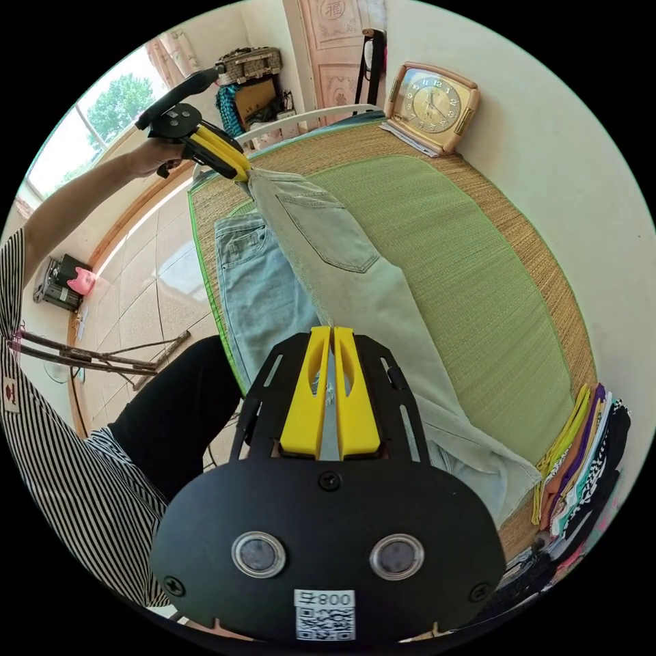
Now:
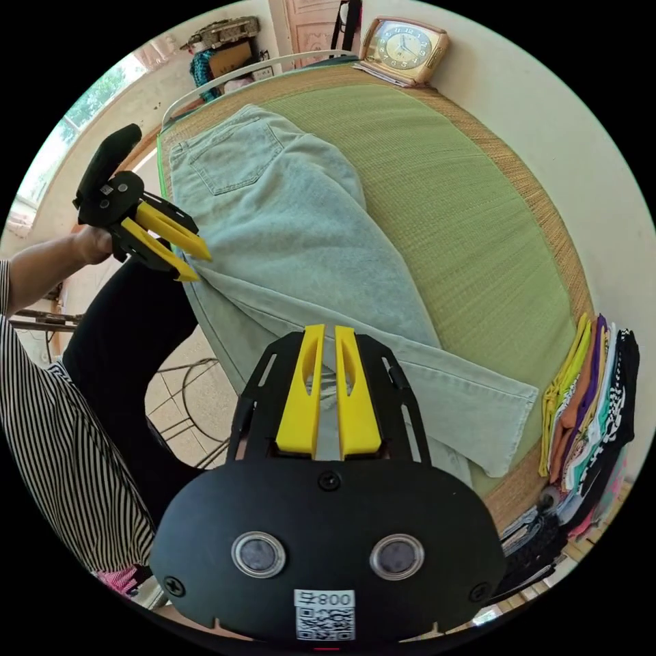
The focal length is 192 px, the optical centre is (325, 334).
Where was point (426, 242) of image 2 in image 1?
[450, 370]
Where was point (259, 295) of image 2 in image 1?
hidden
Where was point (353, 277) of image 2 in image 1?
hidden
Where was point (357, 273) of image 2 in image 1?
hidden
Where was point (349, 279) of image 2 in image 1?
hidden
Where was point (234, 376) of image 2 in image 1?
hidden
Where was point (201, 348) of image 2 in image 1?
hidden
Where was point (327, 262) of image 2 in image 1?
hidden
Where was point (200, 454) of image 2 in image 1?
hidden
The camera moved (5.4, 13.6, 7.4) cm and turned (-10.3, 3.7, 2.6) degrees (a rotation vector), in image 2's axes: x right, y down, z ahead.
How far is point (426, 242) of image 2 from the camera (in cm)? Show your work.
In image 1: (450, 370)
Lens distortion: too large to triangulate
Depth: about 24.7 cm
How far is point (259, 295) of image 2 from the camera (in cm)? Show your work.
In image 1: hidden, so can't triangulate
Depth: about 23.1 cm
